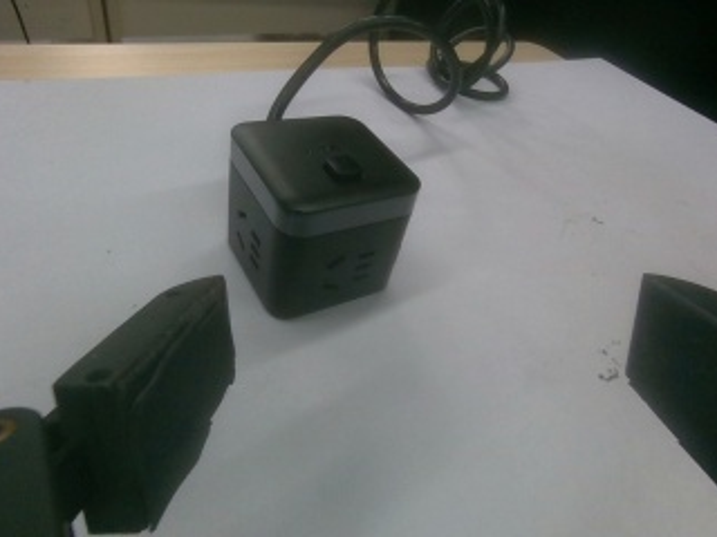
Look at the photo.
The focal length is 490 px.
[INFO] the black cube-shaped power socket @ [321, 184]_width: 74 mm.
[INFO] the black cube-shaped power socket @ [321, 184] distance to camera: 171 mm.
